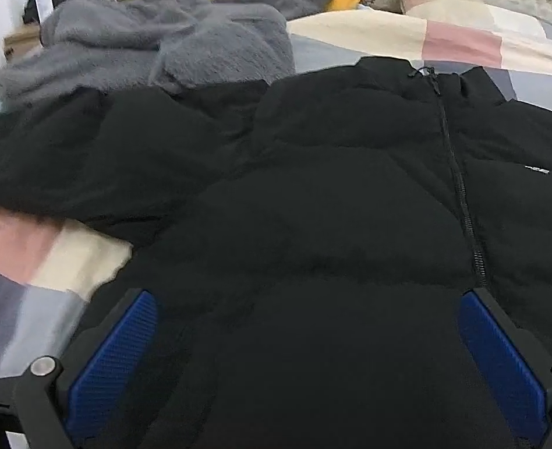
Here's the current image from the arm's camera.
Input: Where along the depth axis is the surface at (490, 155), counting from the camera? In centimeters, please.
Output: The depth is 33.1cm.
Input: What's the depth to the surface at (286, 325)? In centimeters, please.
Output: About 21.7cm from the camera.
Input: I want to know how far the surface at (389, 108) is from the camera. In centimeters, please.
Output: Its depth is about 37.8cm.
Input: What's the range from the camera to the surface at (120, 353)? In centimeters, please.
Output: About 9.1cm.
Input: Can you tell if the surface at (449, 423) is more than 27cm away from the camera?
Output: No
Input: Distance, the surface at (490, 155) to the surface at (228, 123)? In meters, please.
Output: My estimate is 0.291m.
